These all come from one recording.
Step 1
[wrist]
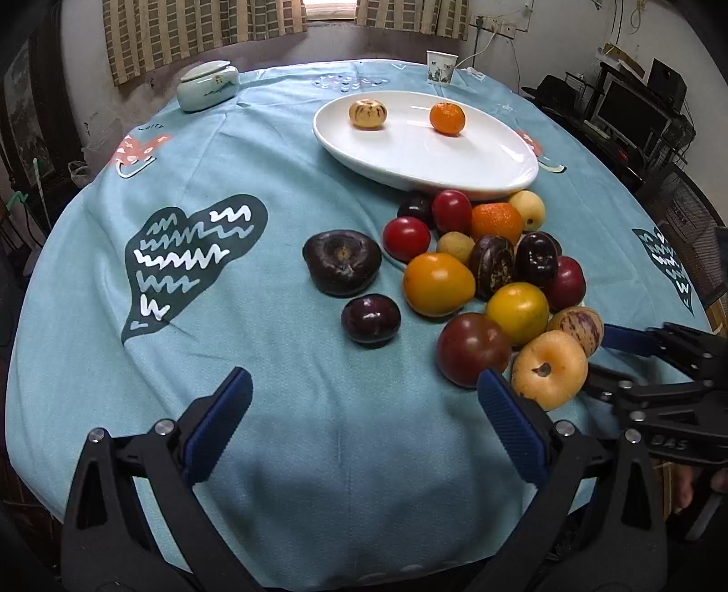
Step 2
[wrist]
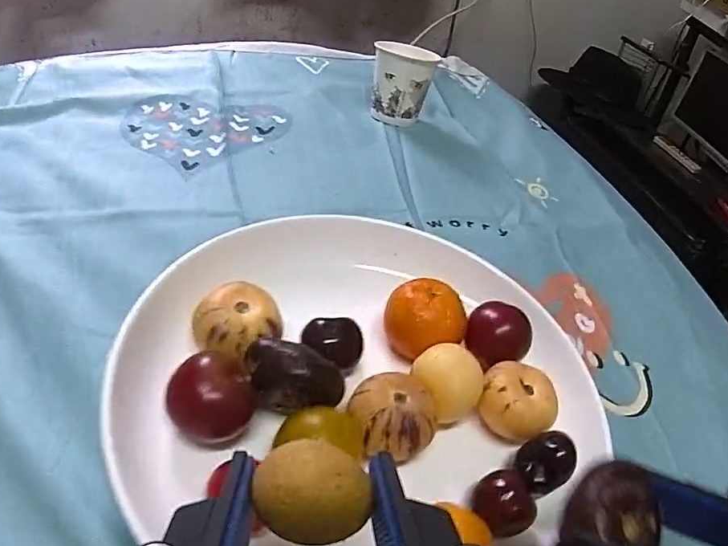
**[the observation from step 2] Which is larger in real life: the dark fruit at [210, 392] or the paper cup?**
The paper cup

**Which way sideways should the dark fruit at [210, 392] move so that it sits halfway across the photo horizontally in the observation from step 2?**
Right

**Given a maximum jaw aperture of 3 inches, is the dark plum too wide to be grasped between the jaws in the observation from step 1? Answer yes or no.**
No

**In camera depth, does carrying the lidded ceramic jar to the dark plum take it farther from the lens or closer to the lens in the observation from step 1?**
Closer

